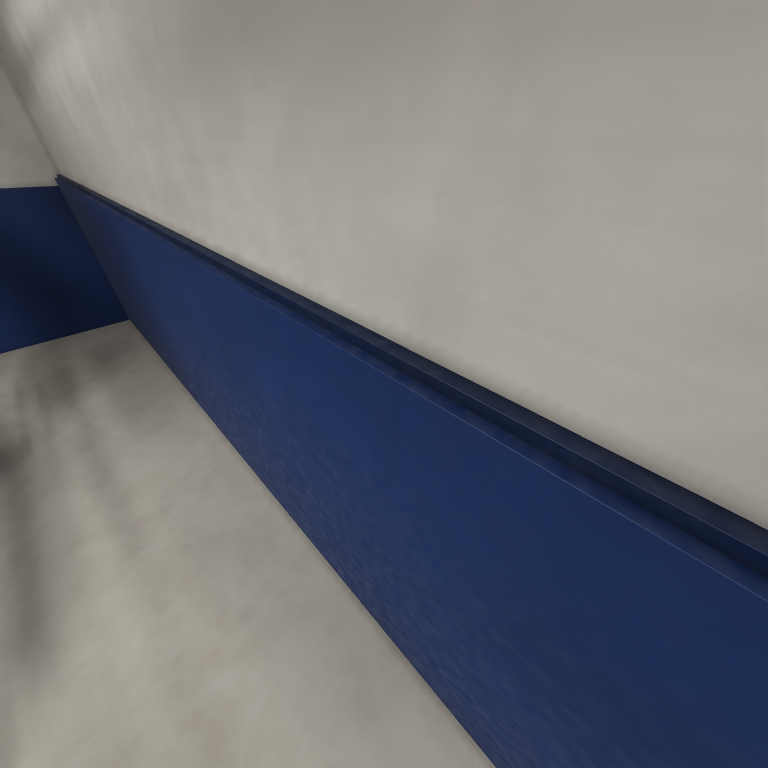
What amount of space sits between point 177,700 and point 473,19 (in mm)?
2336

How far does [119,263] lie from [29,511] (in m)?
1.941

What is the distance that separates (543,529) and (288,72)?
2.983 feet

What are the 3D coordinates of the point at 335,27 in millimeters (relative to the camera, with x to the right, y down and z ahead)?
(-72, -529, 457)

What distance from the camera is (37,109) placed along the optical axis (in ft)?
8.425

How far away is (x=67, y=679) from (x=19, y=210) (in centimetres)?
425.3

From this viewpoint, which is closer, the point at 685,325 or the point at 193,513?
the point at 685,325

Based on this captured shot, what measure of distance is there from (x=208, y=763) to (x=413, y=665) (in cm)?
90.0

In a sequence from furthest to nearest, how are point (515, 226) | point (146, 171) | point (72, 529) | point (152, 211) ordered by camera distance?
point (72, 529) → point (152, 211) → point (146, 171) → point (515, 226)

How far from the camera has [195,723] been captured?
1.329 meters

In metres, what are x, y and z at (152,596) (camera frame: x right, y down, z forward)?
(-1.271, 1.166, 1.692)

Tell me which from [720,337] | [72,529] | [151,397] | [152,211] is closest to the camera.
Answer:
[720,337]

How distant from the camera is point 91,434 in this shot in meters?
2.596

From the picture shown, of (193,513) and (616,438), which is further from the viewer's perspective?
(193,513)

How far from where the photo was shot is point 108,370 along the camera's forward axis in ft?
10.851

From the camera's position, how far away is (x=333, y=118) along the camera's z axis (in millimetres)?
530

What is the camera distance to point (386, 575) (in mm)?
1176

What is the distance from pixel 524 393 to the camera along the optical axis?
0.499 metres

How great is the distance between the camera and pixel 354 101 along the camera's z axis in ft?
1.600

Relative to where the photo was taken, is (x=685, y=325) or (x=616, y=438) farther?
(x=616, y=438)

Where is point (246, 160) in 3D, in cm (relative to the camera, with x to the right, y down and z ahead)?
(-34.1, -55.5, 76.6)

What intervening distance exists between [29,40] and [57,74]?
0.423m

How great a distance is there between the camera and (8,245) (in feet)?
10.533
